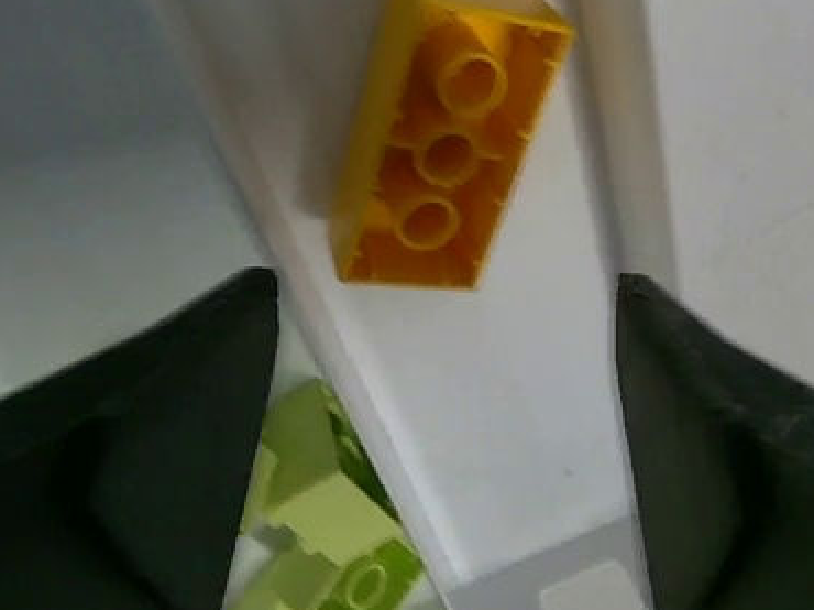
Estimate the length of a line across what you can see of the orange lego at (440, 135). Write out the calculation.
Physical size: about 3.4 cm
Edge pixels: (360, 114), (522, 157)
Size in pixels = sqrt((522 - 360)^2 + (157 - 114)^2) = 168 px
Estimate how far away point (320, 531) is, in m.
0.210
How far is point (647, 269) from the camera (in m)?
0.227
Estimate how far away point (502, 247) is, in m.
0.220
